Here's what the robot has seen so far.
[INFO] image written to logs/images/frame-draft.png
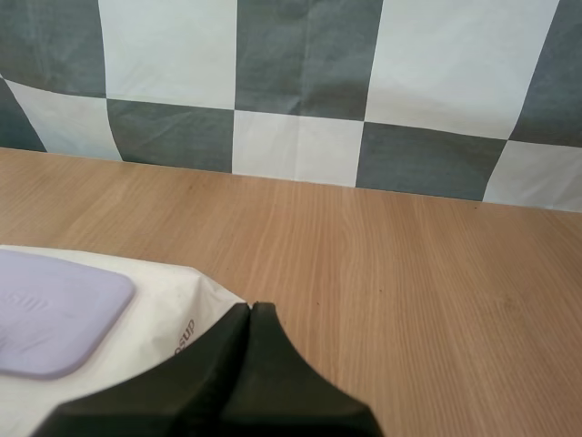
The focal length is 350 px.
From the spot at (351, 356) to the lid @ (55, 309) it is 17.9 cm.
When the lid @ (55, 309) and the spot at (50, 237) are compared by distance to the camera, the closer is the lid @ (55, 309).
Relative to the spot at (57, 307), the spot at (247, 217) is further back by 20.4 cm.
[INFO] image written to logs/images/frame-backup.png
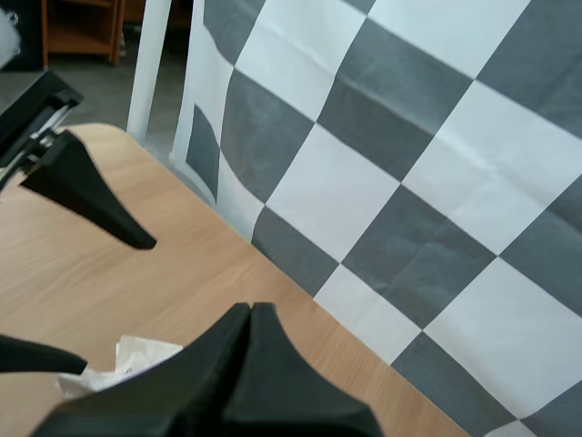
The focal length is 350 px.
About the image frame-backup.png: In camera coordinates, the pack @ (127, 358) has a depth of 36.9 cm.
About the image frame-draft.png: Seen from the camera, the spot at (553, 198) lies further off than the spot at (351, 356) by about 16.9 cm.
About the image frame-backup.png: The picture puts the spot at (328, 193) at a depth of 54.1 cm.
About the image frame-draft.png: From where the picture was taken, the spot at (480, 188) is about 42.0 cm away.
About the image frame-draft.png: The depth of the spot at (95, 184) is 40.8 cm.
